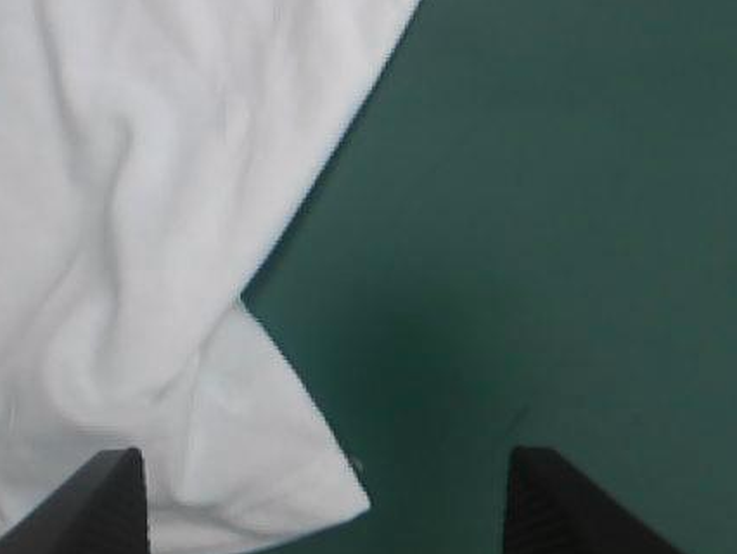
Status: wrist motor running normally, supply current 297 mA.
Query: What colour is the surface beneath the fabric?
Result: Dark green
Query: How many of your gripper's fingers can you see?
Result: You can see two gripper fingers.
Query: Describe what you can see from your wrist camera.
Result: A piece of white fabric with soft folds and creases lies on the left of a plain, dark green surface. The right side of the surface is mostly empty. Two dark gripper fingers show at the bottom of the view.
Query: For this image, is the T-shirt at (18,205) less than 60 centimetres away from the camera?
Result: yes
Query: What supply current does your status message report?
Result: 297 mA
